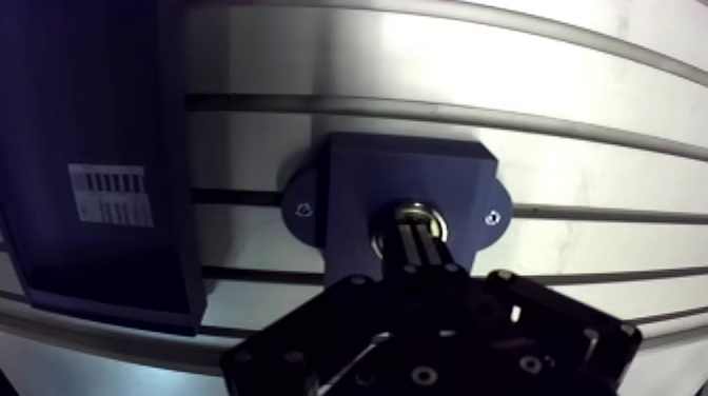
Could you estimate how far the spot at pixel (x=255, y=191) is from the camera?
Options: 20.8 centimeters | 31.8 centimeters
20.8 centimeters
Find the depth of the spot at pixel (x=616, y=164).
Options: 39.1 centimeters | 19.5 centimeters
19.5 centimeters
Tell me how far it is between the spot at pixel (x=220, y=105) and the spot at pixel (x=117, y=369).
Options: 21.6 centimeters | 43.4 centimeters
21.6 centimeters
Does the spot at pixel (x=61, y=149) fall at a range of less than 10 centimeters from the camera?
Options: No | Yes
No
What depth does the camera see the spot at pixel (x=502, y=206) at?
Options: 10.9 centimeters | 19.7 centimeters | 35.4 centimeters
19.7 centimeters
